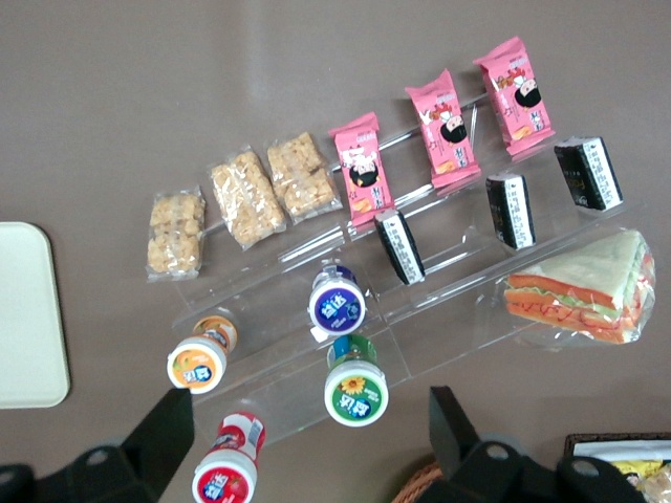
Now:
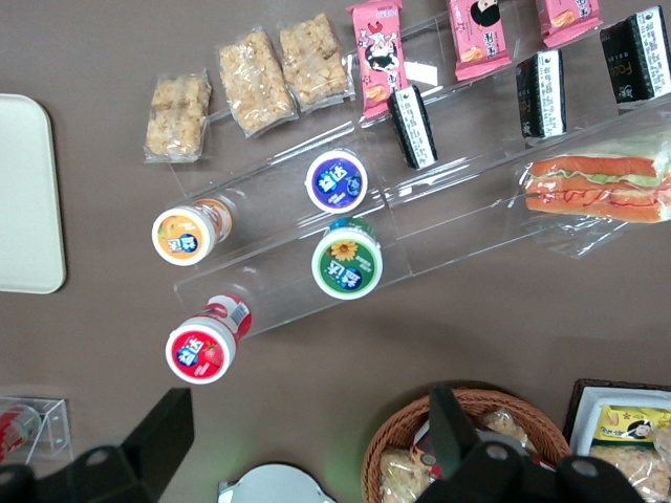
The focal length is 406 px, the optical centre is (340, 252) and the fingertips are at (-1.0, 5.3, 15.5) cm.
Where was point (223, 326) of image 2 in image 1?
[245, 456]
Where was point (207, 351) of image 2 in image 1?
[232, 484]
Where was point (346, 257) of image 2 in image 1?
[355, 391]
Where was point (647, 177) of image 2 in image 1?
[609, 309]
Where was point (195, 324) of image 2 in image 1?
[219, 460]
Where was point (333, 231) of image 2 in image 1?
[340, 363]
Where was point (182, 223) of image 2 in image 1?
[196, 356]
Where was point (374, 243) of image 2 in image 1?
[379, 375]
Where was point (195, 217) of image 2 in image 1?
[207, 349]
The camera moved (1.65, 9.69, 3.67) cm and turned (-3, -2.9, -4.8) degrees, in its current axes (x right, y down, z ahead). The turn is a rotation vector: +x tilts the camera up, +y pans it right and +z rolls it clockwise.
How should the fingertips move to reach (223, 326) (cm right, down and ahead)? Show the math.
Match in image 1: (245, 456)
Lens distortion: small
Corrected for the turn = (245, 456) rotated by (3, 2.9, 4.8) degrees = (253, 421)
Disparity in y = 421 - 326 = 95 px
Pixels from centre = 421 - 252 = 169 px
Depth = (focal length × move down - pixels from centre × move ahead) / disparity = (406 × 9.69 - 169 × 3.67) / 95 = (3934.14 - 620.23) / 95 = 3313.91 / 95 = 34.9 cm
Right of the camera = (x - centre x) × depth / focal length = (223 - 340) × 34.9 / 406 = -10.1 cm
Down from the camera = (y - centre y) × depth / focal length = (326 - 252) × 34.9 / 406 = 6.4 cm
Offset = (right, down, depth) - fingertips = (-10.1, 6.4, 34.9) - (-1.0, 5.3, 15.5) = (-9.1, 1.1, 19.4) cm
Between the fingers? no
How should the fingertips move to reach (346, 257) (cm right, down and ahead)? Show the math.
Match in image 1: (355, 391)
Lens distortion: small
Corrected for the turn = (355, 391) rotated by (3, 2.9, 4.8) degrees = (365, 370)
Disparity in y = 370 - 257 = 113 px
Pixels from centre = 370 - 252 = 118 px
Depth = (focal length × move down - pixels from centre × move ahead) / disparity = (406 × 9.69 - 118 × 3.67) / 113 = (3934.14 - 433.06) / 113 = 3501.08 / 113 = 31.0 cm
Right of the camera = (x - centre x) × depth / focal length = (346 - 340) × 31.0 / 406 = 0.5 cm
Down from the camera = (y - centre y) × depth / focal length = (257 - 252) × 31.0 / 406 = 0.4 cm
Offset = (right, down, depth) - fingertips = (0.5, 0.4, 31.0) - (-1.0, 5.3, 15.5) = (1.5, -4.9, 15.5) cm
Between the fingers? no
